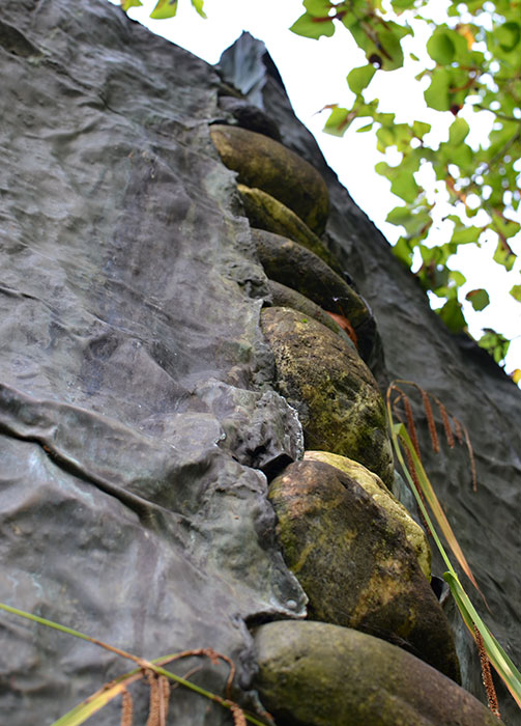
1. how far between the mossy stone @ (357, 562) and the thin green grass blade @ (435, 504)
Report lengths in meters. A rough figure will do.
roughly 0.31 m
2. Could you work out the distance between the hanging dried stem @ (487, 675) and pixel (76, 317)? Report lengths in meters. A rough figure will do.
roughly 0.47 m
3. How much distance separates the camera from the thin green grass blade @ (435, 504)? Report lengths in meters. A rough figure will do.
roughly 1.14 m
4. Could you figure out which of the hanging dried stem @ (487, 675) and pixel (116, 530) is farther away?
the hanging dried stem @ (487, 675)
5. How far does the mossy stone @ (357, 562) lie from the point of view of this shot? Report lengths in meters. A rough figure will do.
roughly 0.85 m
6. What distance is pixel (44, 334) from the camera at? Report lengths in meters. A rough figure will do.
roughly 0.92 m
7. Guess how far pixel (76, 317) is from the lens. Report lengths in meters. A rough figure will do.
roughly 0.96 m
